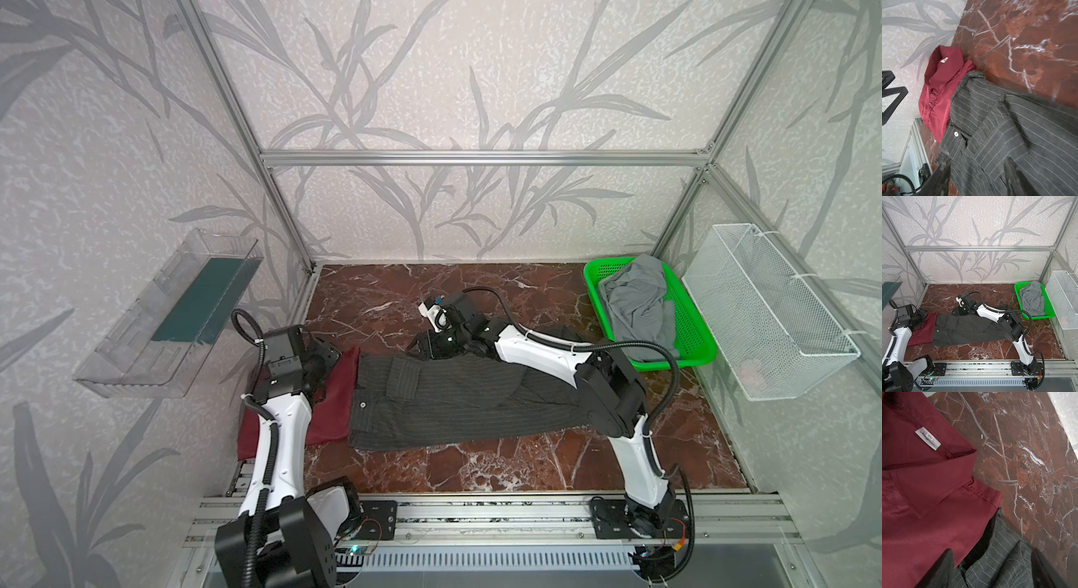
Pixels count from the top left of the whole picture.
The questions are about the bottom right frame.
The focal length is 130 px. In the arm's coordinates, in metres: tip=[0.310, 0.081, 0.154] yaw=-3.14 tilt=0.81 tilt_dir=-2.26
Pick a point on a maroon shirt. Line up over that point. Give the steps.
Maroon shirt: at (885, 506)
Spot straight below the gripper: (948, 530)
Gap right in the picture ≈ -0.069 m
Gap up in the picture ≈ 0.031 m
Picture right, in the arm's axes = (cos(yaw), sin(yaw)) = (cos(-3.14), sin(-3.14)) = (-1.000, -0.002)
Picture up, in the arm's axes = (-sin(yaw), cos(yaw)) = (0.002, -1.000)
Move = gap right · picture right + gap up · picture up = -0.069 · (-1.000, -0.002) + 0.031 · (0.002, -1.000) = (0.069, -0.031) m
Target = tip + move = (0.310, 0.081) + (0.069, -0.031) = (0.379, 0.050) m
Length of the move = √(0.069² + (-0.031)²) = 0.076 m
Lined up to begin with (within 0.02 m)? 0.076 ≥ 0.02, so no
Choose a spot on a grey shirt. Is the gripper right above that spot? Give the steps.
Grey shirt: at (1000, 543)
Spot straight below the gripper: (948, 530)
Gap right in the picture ≈ 0.090 m
Gap up in the picture ≈ -0.030 m
Picture right, in the arm's axes = (cos(yaw), sin(yaw)) = (cos(-3.14), sin(-3.14)) = (-1.000, -0.002)
Picture up, in the arm's axes = (-sin(yaw), cos(yaw)) = (0.002, -1.000)
Move = gap right · picture right + gap up · picture up = 0.090 · (-1.000, -0.002) + (-0.030) · (0.002, -1.000) = (-0.090, 0.030) m
Target = tip + move = (0.310, 0.081) + (-0.090, 0.030) = (0.220, 0.111) m
Length of the move = √((-0.090)² + 0.030²) = 0.095 m
Lined up (within 0.02 m)? 0.095 ≥ 0.02, so no
